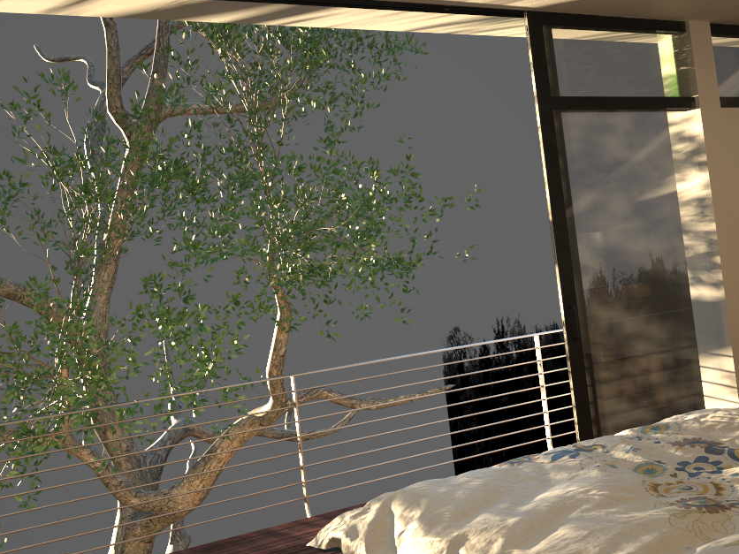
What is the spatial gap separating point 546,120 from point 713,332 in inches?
60.2

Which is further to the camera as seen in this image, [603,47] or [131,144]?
[131,144]

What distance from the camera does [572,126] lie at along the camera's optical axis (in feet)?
12.8

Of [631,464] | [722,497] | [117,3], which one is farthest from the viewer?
[117,3]

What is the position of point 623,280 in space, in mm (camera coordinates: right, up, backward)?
(1311, -18, -3977)

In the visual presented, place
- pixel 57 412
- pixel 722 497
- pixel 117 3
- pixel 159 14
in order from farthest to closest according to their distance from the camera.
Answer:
pixel 57 412, pixel 159 14, pixel 117 3, pixel 722 497

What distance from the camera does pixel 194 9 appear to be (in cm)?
359

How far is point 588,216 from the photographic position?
3.90m

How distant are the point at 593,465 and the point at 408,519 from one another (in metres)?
0.59

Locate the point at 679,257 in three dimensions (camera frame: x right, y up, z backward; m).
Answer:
(1.67, 0.10, -4.14)

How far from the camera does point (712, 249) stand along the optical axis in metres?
4.25

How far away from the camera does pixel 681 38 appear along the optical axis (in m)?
4.24

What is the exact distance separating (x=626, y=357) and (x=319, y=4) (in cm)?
229

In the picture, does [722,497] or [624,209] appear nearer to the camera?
[722,497]

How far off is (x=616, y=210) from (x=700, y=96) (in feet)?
2.96

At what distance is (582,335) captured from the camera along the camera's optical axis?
385 centimetres

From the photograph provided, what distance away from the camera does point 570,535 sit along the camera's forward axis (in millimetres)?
1785

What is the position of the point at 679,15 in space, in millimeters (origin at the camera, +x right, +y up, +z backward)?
(1662, 1403, -4068)

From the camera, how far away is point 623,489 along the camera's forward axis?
2065 millimetres

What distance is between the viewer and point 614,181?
399 cm

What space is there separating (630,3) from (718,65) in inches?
37.8

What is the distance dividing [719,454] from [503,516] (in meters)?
0.81

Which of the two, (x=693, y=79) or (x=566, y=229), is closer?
(x=566, y=229)
